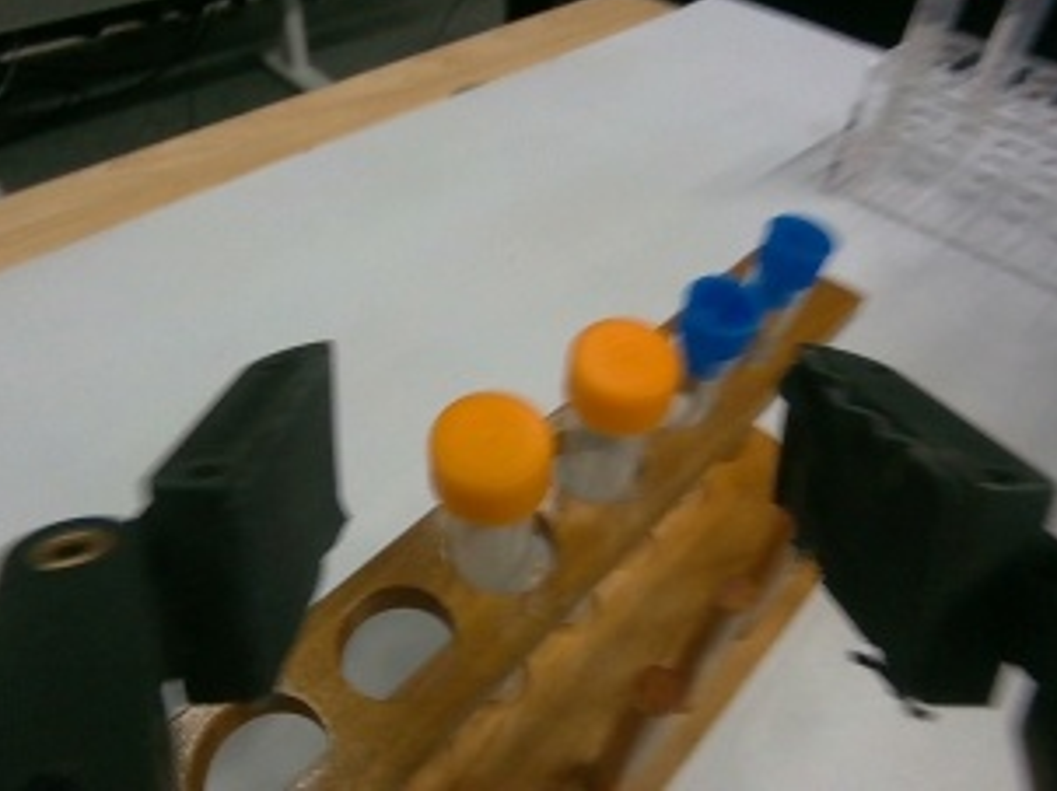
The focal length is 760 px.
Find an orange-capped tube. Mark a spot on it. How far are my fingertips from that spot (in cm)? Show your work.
Where the fingertips would meet: at (554, 422), depth ≈ 11.4 cm
Orange-capped tube: at (491, 446), depth ≈ 12.4 cm
Forward = object depth − fingertip depth = 12.4 − 11.4 = 1.0 cm
Right of the fingertips ≈ -0.9 cm
Down from the fingertips ≈ 0.5 cm
Distance = √(forward² + right² + down²) = √(1.0² + (-0.9)² + 0.5²) = 1.4 cm
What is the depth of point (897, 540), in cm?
7.3
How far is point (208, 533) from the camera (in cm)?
7.0
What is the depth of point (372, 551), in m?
0.251
